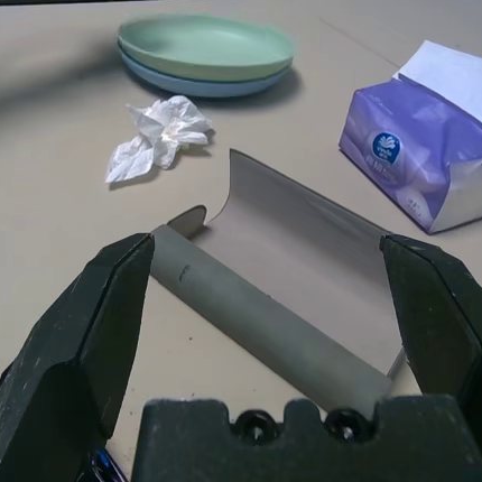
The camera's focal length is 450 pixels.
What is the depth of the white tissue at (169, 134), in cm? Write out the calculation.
Real size ~ 7.4 cm
Opposite edges: (121, 144), (210, 126)
Size in the image = sqrt((210 - 121)**2 + (144 - 126)**2) = 91 px
Depth = focal length * real size / size in the image = 450 * 7.4 / 91 = 36.6 cm
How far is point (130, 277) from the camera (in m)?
0.10
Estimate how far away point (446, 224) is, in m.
0.32
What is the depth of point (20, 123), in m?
0.37
